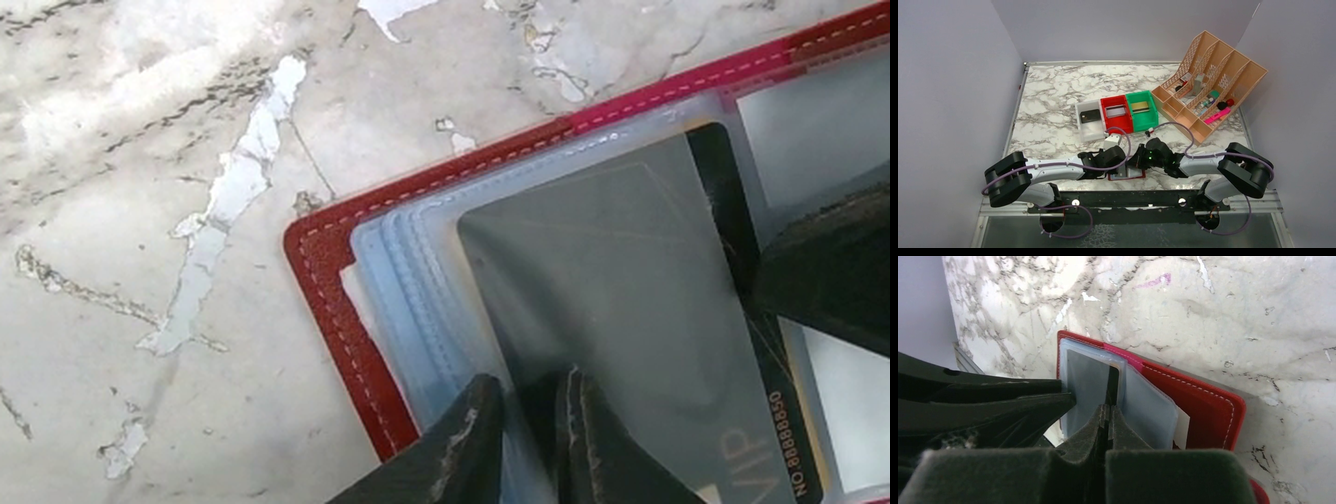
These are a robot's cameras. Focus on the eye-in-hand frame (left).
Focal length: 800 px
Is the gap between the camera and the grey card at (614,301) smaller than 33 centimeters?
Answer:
Yes.
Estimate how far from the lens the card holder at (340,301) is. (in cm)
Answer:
15.7 centimeters.
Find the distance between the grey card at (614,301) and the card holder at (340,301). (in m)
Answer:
0.052 meters.
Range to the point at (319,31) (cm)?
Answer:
15.0 centimeters.
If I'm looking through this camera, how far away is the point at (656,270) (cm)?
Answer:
14.8 centimeters.
